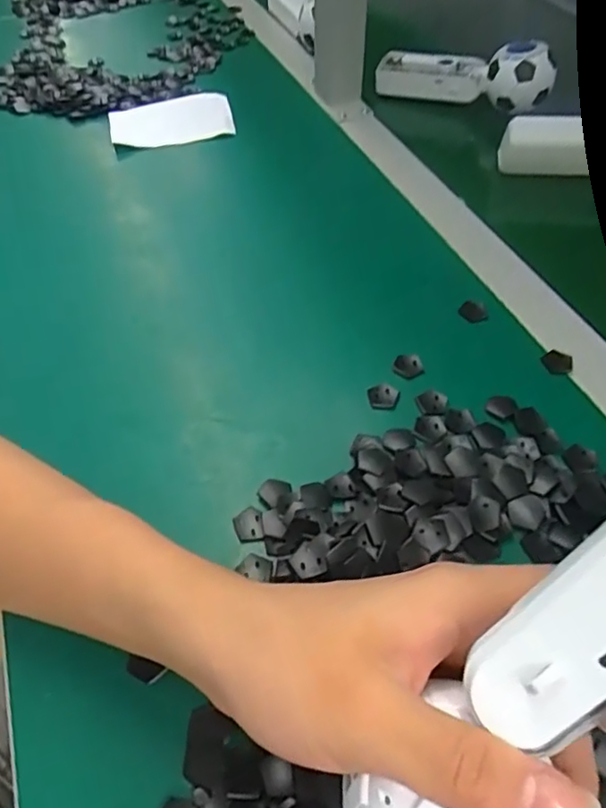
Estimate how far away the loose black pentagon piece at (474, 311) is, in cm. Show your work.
Opposite edges: (458, 312), (487, 312)
Real size ~ 2.1 cm
Size in the image = 487 - 458 = 29 px
Focal length ~ 590 px
Distance from the camera = focal length * real size / size in the image = 590 * 2.1 / 29 = 42.7 cm
